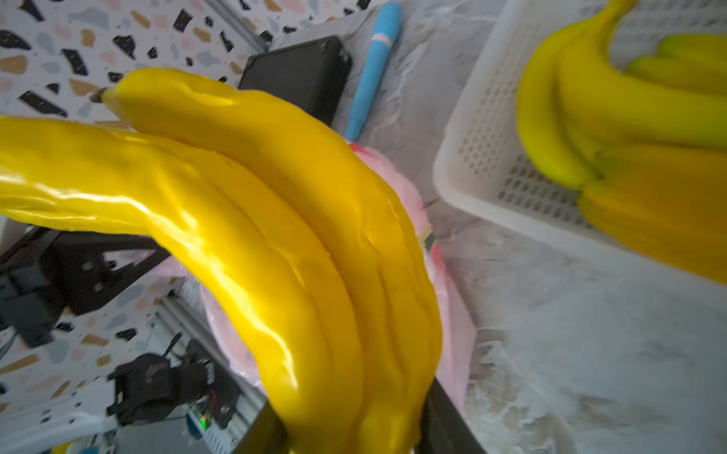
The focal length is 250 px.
- the 3d offset from hand to the bright yellow banana located at 81,177 in hand frame
- left by 6.0 cm / up by 7.2 cm / back by 1.0 cm
- whats the distance to the white perforated plastic basket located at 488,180 from the gripper fingers
- approximately 27.3 cm
